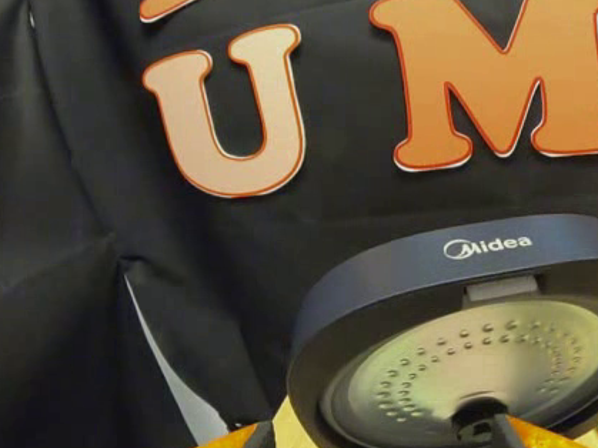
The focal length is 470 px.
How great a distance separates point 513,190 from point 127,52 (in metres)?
0.792

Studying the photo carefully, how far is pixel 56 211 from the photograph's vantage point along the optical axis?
2.754ft

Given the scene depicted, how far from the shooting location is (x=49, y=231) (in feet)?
2.648

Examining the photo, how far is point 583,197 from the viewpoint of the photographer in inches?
23.20

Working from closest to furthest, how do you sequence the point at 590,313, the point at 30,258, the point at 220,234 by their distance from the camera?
the point at 590,313 → the point at 30,258 → the point at 220,234

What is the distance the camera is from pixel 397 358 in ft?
0.807

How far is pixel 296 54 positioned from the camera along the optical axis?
2.300 feet

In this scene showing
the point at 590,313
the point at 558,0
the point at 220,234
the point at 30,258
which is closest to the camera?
the point at 590,313

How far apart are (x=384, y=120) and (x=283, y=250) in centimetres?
33.2

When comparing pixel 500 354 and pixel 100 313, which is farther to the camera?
pixel 100 313

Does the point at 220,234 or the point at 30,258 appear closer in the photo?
the point at 30,258

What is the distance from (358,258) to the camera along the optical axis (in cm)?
21.8

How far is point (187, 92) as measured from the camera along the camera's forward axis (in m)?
0.809

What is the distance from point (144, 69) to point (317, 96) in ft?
1.249

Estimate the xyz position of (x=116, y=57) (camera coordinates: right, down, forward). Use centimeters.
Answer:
(-40.4, -40.1, 87.0)

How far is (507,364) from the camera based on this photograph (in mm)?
247

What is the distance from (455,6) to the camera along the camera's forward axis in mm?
567

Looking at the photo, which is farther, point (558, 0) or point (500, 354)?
point (558, 0)

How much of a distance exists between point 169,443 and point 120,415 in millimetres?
212

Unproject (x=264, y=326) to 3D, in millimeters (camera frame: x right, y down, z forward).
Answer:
(-78, 249, 963)

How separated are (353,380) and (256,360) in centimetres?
86.7

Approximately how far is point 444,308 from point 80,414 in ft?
2.766

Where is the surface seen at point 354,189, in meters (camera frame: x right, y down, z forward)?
(0.090, -0.065, 0.741)
